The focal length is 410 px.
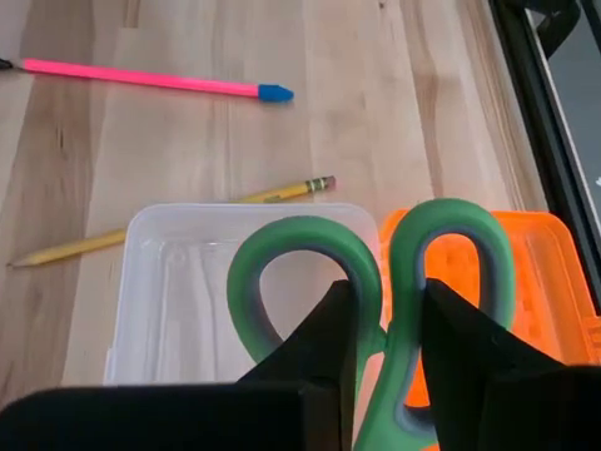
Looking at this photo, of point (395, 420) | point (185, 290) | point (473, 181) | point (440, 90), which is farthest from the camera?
point (440, 90)

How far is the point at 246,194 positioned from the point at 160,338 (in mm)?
99

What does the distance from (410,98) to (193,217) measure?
19.2cm

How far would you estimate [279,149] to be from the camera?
0.283 m

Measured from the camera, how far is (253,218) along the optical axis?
0.261m

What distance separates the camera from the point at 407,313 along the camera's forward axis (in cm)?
9.7

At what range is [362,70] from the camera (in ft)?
1.056

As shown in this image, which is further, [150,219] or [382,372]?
[150,219]

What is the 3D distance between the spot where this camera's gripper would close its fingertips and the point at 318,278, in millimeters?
145

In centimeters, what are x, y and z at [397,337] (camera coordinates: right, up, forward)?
(2.4, -2.8, 9.8)

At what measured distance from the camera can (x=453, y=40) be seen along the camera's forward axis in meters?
0.352

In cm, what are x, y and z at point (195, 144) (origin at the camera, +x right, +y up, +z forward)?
(-6.8, 5.3, 27.6)

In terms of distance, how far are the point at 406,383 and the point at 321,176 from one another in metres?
0.197

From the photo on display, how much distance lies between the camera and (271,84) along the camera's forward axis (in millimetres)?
292

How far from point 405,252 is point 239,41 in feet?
0.890

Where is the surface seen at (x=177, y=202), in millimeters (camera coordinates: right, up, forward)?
(-75, 14, 259)

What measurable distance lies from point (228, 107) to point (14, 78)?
132 mm

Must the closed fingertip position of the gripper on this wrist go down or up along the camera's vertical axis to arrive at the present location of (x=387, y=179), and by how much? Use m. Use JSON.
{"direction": "up", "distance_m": 0.052}

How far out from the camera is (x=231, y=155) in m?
0.276

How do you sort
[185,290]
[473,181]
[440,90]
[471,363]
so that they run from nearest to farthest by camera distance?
[471,363] < [185,290] < [473,181] < [440,90]

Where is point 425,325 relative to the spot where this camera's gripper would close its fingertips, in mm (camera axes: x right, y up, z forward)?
(6, -4, -18)

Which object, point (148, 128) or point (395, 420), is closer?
point (395, 420)

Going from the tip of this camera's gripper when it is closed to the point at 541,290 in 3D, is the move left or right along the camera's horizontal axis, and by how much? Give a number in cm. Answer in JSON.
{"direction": "right", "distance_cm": 14.0}

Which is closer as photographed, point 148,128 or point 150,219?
point 150,219

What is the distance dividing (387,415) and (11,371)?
0.202 meters

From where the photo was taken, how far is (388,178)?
286 mm

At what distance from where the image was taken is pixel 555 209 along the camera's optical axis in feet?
0.950
